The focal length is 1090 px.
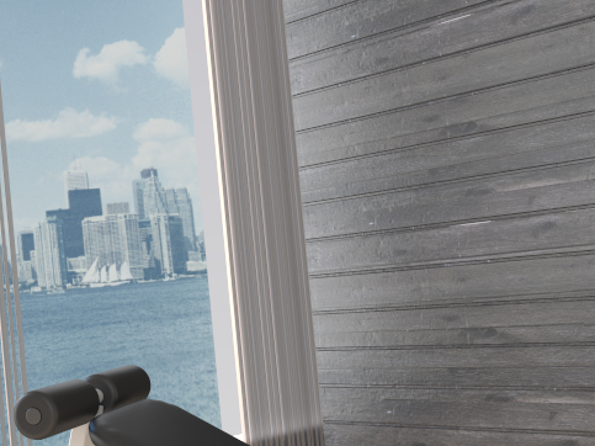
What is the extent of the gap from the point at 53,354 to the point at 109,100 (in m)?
7.80

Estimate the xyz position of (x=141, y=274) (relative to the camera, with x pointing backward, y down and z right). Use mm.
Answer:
(-32780, 1546, -4732)

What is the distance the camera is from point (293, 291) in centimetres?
440

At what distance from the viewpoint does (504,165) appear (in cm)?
324

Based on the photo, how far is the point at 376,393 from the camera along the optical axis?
3611mm

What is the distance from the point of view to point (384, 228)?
3.56 meters

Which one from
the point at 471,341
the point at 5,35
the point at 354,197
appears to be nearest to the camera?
the point at 471,341

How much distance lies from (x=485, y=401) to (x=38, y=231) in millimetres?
29879

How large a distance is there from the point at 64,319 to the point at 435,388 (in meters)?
29.7

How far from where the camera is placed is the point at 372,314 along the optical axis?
3612 mm

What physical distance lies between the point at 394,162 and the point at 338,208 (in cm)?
29

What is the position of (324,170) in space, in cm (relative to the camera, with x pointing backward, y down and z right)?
(-374, -18, 9)

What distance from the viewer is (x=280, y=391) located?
4.33 metres

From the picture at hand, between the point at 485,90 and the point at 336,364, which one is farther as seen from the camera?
the point at 336,364

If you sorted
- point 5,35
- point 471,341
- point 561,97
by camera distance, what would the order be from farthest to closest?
point 5,35, point 471,341, point 561,97

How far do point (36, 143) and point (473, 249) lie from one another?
30153mm

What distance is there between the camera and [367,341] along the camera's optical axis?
11.9ft

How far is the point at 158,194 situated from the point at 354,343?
2978 centimetres

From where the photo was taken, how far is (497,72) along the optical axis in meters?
3.25

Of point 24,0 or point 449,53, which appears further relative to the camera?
point 24,0

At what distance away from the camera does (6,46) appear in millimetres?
32169

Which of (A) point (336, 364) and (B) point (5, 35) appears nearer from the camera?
(A) point (336, 364)

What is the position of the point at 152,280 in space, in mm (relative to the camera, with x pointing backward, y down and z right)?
(-32849, 1736, -4404)
